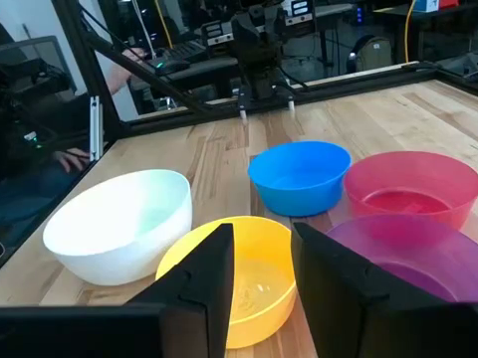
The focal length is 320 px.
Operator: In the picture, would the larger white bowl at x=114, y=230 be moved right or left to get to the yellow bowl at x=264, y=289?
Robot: right
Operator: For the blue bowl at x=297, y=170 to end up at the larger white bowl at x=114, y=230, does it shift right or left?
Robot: left
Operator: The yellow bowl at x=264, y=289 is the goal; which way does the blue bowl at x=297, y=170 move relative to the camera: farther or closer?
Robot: closer
